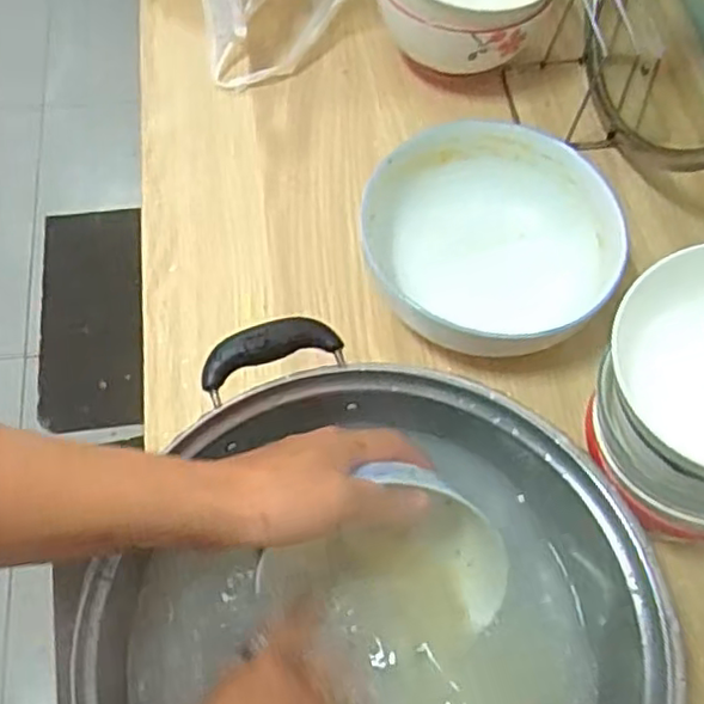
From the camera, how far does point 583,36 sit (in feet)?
2.18

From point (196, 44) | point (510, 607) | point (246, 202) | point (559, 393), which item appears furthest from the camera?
point (196, 44)

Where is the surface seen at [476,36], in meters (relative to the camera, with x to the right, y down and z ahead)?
(0.096, -0.244, 0.592)

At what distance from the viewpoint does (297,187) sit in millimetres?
624

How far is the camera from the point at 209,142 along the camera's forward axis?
2.080 ft

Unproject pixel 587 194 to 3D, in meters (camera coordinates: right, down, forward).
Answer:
(0.175, -0.117, 0.569)

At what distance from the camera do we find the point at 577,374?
0.54 m

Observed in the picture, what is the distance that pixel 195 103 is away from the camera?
65.3 centimetres

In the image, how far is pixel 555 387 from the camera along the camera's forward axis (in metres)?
0.54

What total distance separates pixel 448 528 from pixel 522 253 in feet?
0.80

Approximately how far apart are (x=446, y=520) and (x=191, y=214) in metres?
0.33

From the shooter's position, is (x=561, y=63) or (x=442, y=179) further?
(x=561, y=63)

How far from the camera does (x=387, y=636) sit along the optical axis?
1.273ft

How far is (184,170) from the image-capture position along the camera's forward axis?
2.034ft

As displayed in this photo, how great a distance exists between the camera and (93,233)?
1439mm

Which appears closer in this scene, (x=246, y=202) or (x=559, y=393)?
(x=559, y=393)

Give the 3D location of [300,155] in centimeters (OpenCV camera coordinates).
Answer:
(-4.3, -16.3, 63.5)

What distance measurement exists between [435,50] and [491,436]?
34.1 cm

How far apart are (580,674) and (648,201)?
41.3 cm

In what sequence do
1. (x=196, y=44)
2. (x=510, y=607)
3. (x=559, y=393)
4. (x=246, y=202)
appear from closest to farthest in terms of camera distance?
1. (x=510, y=607)
2. (x=559, y=393)
3. (x=246, y=202)
4. (x=196, y=44)

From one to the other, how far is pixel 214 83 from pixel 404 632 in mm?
487

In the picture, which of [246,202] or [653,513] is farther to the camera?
[246,202]

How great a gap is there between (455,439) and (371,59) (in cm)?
40.0
